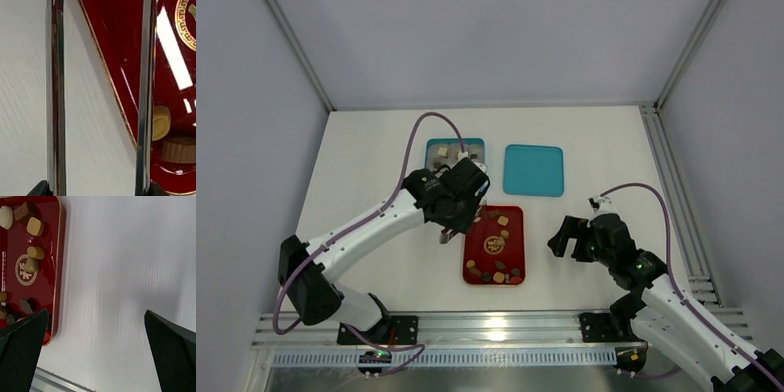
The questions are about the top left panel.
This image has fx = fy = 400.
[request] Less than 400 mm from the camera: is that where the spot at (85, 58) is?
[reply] yes
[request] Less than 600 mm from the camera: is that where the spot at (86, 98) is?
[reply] yes
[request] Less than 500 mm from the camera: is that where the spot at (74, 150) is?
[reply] yes
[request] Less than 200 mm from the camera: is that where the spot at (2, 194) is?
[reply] no
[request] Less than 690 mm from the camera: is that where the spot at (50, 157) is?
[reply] yes
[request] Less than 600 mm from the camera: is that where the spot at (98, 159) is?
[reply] yes
